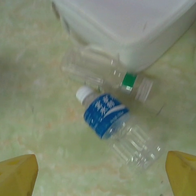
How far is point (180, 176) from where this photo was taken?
77 mm

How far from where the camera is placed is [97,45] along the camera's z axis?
286 millimetres

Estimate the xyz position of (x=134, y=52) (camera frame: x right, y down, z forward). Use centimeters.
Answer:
(5.9, -7.3, 25.6)

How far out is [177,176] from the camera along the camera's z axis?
80mm

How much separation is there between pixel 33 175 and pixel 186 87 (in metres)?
0.288

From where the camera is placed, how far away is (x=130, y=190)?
24.4 centimetres

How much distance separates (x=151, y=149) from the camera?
26.2 centimetres

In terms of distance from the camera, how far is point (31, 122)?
1.044 ft

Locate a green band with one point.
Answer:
(128, 81)

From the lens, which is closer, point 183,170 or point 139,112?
point 183,170

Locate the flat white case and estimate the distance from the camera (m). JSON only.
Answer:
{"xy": [130, 24], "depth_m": 0.244}

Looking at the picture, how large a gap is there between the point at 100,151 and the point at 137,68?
0.167 metres

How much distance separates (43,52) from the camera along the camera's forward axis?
1.253 feet

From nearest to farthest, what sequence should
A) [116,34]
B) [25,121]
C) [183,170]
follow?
[183,170] → [116,34] → [25,121]

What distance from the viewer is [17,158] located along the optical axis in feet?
0.276

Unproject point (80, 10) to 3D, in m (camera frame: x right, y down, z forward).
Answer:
(-0.030, -0.153, 0.275)

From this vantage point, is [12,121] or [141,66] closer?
[141,66]

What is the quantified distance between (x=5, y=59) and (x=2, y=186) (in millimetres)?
406

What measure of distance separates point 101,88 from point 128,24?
0.111 meters
